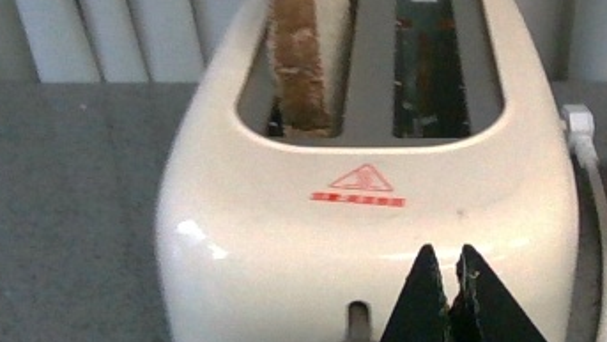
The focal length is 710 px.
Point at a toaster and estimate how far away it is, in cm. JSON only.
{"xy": [289, 238], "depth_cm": 17.5}
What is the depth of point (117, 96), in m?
0.560
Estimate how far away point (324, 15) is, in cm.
24.1
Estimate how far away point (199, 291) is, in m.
0.183
